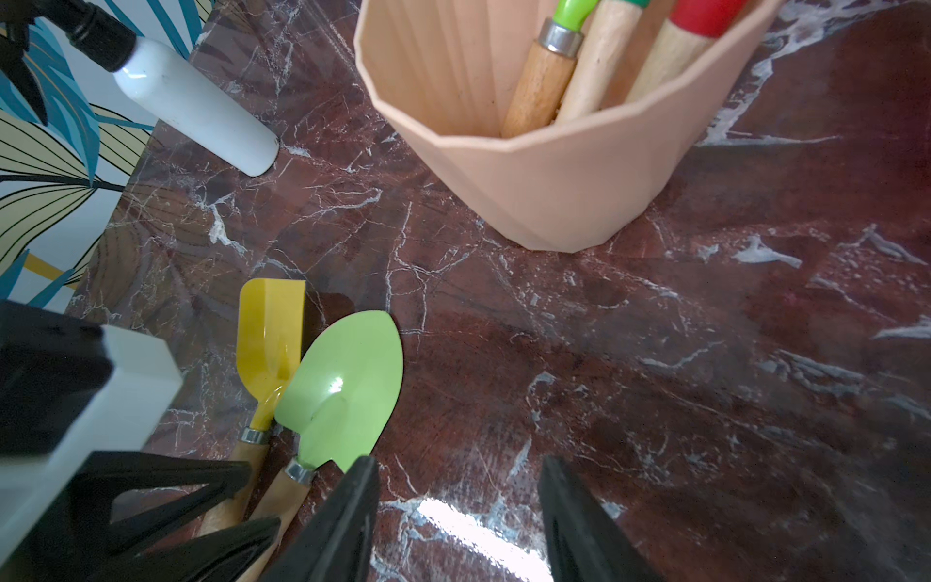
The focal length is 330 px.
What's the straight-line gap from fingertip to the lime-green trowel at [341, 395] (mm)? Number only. 156
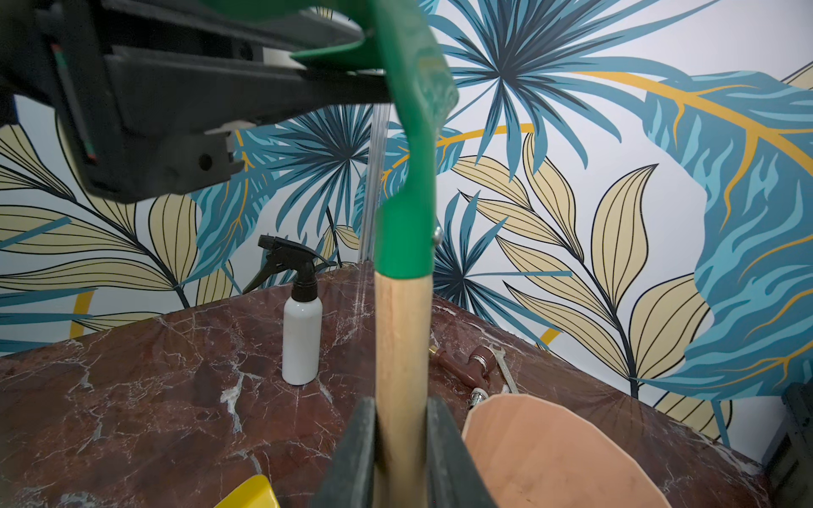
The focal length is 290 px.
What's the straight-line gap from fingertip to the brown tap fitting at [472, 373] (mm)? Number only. 368
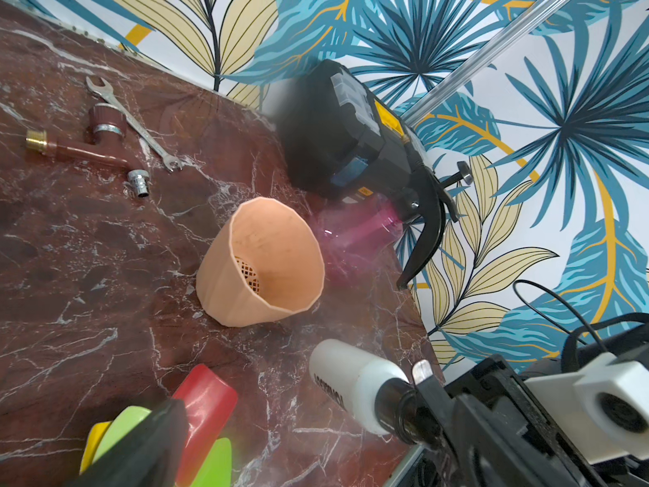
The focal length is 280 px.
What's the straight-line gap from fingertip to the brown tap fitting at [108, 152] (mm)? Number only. 381
